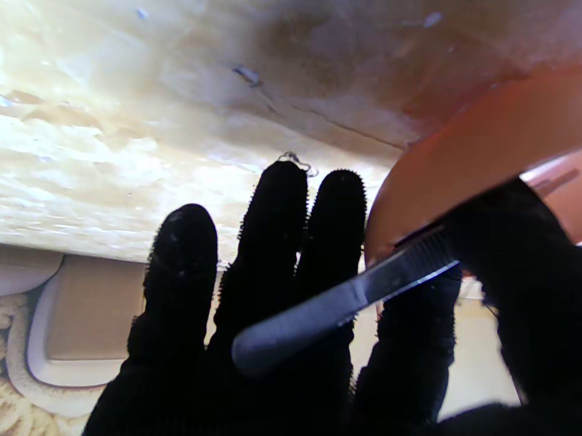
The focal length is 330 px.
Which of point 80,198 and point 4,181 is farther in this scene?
point 80,198

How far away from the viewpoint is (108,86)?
110 mm

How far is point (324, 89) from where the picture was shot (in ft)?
0.349

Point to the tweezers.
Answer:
[345,299]

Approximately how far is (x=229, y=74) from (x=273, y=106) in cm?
1.9

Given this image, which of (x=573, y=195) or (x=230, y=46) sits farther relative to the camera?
(x=573, y=195)

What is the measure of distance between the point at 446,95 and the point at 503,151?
0.042 meters

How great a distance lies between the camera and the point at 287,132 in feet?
0.428

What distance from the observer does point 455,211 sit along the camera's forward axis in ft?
0.245

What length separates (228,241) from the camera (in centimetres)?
29.1

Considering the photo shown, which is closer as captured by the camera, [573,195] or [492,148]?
[492,148]

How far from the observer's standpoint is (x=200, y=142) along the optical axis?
0.459ft

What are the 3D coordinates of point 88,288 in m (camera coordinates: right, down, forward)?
(-0.213, 0.074, 0.355)

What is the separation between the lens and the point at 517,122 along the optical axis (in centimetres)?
7.4

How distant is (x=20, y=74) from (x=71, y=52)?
2.4 centimetres

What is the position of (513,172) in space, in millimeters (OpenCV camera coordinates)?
(47, -10, 69)

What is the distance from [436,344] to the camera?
0.106 m

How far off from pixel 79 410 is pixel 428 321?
335mm
